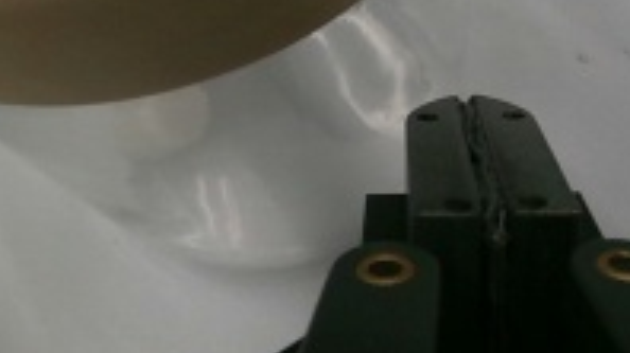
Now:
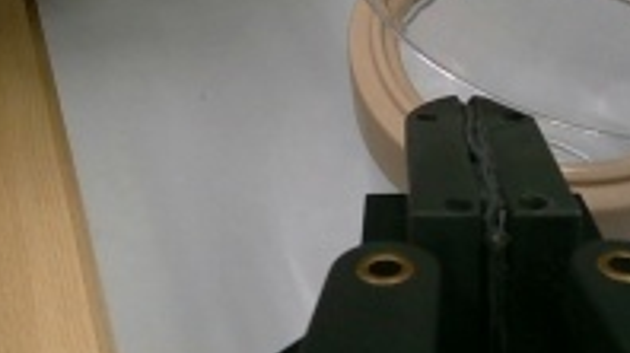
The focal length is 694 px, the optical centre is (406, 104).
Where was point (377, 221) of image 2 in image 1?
on the gripper
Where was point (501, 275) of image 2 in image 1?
on the gripper
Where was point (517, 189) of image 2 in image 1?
on the gripper
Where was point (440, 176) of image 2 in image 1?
on the gripper
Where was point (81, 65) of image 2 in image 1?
out of view
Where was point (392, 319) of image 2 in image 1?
on the gripper
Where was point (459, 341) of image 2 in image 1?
on the gripper
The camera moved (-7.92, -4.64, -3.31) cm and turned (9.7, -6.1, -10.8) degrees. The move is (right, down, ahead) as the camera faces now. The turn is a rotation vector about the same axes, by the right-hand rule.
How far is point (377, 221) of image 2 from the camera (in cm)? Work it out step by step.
Same point in image 1: it moves with the camera, so can't triangulate
Estimated depth ~ 8.7 cm
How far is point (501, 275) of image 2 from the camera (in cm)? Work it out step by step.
Same point in image 1: it moves with the camera, so can't triangulate
Estimated depth ~ 7.5 cm
